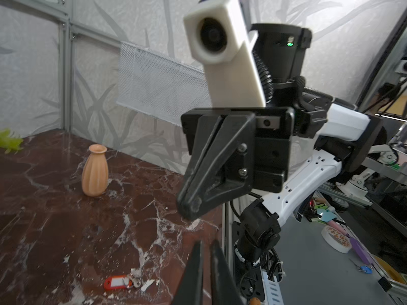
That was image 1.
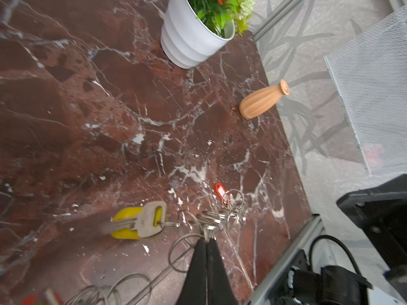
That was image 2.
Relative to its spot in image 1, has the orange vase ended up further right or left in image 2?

right

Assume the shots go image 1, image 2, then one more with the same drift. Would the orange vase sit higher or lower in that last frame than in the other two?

higher

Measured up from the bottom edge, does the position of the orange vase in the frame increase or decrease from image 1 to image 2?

increase

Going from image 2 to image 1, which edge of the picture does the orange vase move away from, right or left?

right

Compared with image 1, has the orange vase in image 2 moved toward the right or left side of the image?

right

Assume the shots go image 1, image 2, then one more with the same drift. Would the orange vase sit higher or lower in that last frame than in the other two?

higher

